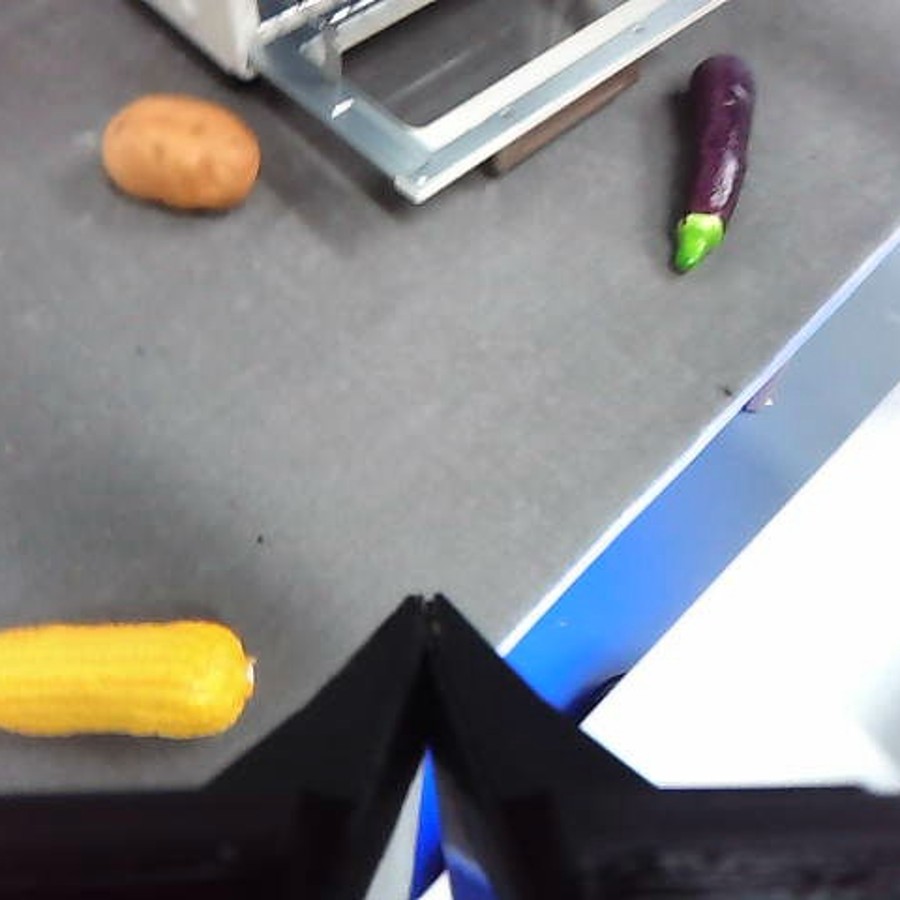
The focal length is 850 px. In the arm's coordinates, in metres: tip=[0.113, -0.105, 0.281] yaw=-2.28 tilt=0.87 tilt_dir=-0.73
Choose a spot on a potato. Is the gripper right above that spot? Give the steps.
Potato: at (182, 152)
Spot straight below the gripper: (415, 841)
Gap right in the picture ~ -0.130 m
Gap up in the picture ~ 0.348 m
Picture right, in the arm's axes = (cos(yaw), sin(yaw)) = (cos(-2.28), sin(-2.28)) = (-0.651, -0.759)
Picture up, in the arm's axes = (-sin(yaw), cos(yaw)) = (0.759, -0.651)
Move = gap right * picture right + gap up * picture up = -0.130 * (-0.651, -0.759) + 0.348 * (0.759, -0.651) = (0.349, -0.128) m
Goal = tip + move = (0.113, -0.105) + (0.349, -0.128) = (0.462, -0.233) m
Distance to move = sqrt(0.349**2 + (-0.128)**2) = 0.372 m
Lined up (within 0.02 m)? 0.372 >= 0.02, so no
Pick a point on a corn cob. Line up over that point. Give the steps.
Corn cob: at (98, 677)
Spot straight below the gripper: (415, 841)
Gap right in the picture ~ -0.130 m
Gap up in the picture ~ 0.058 m
Picture right, in the arm's axes = (cos(yaw), sin(yaw)) = (cos(-2.28), sin(-2.28)) = (-0.651, -0.759)
Picture up, in the arm's axes = (-sin(yaw), cos(yaw)) = (0.759, -0.651)
Move = gap right * picture right + gap up * picture up = -0.130 * (-0.651, -0.759) + 0.058 * (0.759, -0.651) = (0.129, 0.061) m
Goal = tip + move = (0.113, -0.105) + (0.129, 0.061) = (0.242, -0.044) m
Distance to move = sqrt(0.129**2 + 0.061**2) = 0.143 m
Lined up already (within 0.02 m)? 0.143 >= 0.02, so no
